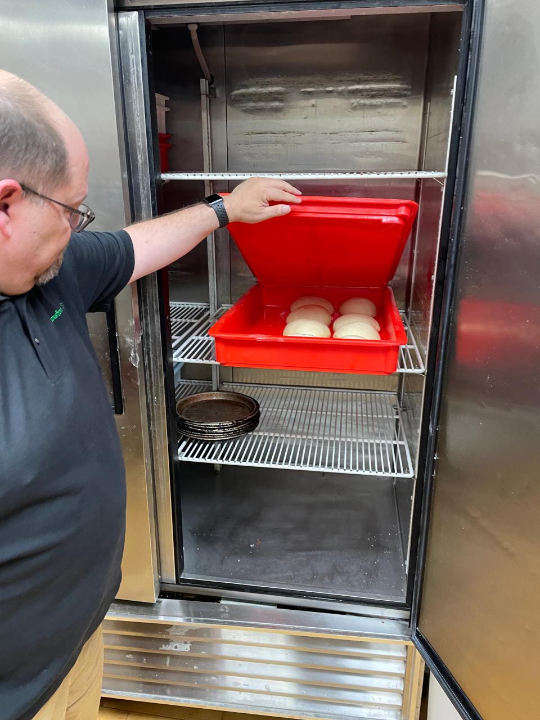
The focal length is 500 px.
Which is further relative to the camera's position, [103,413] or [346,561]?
[346,561]

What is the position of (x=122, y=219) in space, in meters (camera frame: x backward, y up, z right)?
(-1.16, 0.32, -0.34)

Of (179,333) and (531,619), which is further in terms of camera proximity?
(179,333)

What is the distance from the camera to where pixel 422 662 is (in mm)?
1296

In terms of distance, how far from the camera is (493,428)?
0.97 meters

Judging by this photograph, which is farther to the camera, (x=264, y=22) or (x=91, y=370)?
(x=264, y=22)

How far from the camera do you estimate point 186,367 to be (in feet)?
6.80

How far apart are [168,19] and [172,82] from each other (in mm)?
693

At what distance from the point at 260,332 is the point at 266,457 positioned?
0.49 metres

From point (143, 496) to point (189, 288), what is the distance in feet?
2.91

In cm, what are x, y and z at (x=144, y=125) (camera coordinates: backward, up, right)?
(-112, 52, -28)

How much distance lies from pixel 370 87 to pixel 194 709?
204 centimetres

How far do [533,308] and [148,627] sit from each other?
1.30 meters

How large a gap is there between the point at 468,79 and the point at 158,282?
0.80 meters

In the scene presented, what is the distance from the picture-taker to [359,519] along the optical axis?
1777 millimetres

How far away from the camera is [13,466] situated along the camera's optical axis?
2.52 feet

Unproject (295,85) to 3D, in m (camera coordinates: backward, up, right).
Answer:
(-1.67, 0.91, 0.08)

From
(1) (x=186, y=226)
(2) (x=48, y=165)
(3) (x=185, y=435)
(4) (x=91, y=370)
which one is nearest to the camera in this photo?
(2) (x=48, y=165)

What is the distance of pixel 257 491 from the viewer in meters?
1.92

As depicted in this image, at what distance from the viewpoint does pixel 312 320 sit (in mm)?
1402

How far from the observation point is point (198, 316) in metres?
1.89

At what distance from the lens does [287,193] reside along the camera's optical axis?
1205 mm

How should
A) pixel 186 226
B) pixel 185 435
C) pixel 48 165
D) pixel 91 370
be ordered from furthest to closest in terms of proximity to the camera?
pixel 185 435
pixel 186 226
pixel 91 370
pixel 48 165
